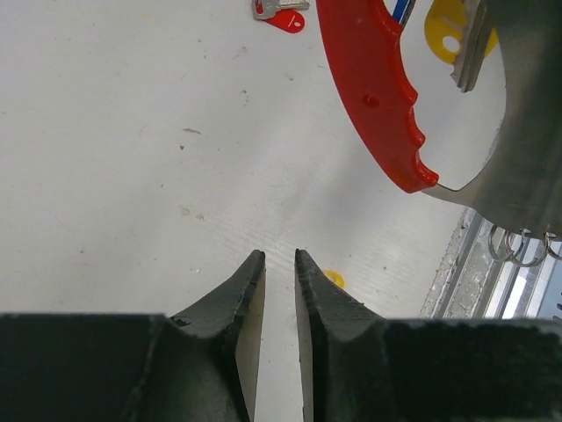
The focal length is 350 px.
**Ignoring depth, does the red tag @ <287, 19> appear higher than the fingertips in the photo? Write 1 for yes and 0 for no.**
1

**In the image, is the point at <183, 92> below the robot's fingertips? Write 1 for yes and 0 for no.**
0

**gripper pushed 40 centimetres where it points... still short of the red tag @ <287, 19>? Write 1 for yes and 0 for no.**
0

